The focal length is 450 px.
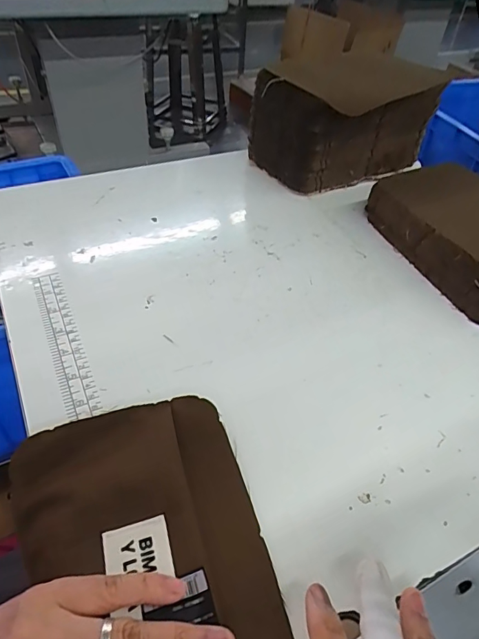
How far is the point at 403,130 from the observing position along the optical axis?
0.515 meters

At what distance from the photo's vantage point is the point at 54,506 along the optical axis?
25.5 cm

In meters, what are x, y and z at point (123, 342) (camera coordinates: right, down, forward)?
(-0.091, 0.019, 0.352)

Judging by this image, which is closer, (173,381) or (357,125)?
(173,381)

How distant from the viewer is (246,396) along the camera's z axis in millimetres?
314

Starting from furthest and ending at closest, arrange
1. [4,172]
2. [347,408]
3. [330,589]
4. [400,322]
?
[4,172], [400,322], [347,408], [330,589]

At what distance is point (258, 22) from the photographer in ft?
8.209

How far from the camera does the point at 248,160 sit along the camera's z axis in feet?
1.926

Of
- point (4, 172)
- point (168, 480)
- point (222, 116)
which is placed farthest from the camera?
point (222, 116)

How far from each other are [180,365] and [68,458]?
10.1 cm

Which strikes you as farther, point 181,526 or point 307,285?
point 307,285

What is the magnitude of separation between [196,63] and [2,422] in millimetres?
2192

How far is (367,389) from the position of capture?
12.98 inches

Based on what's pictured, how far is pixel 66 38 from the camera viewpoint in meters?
1.206

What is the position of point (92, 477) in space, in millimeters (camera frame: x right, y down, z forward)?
(-87, 94, 264)

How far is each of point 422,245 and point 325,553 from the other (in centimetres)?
30.1

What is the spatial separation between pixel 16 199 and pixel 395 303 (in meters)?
0.399

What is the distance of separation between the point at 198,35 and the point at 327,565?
2.253 meters

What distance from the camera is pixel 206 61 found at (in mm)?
2253

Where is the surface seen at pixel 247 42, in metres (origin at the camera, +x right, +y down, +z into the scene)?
(0.048, -1.559, 2.548)

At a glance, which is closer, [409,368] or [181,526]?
[181,526]

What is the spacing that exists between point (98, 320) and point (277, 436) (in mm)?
174

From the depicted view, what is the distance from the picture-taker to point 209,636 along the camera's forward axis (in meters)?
0.209
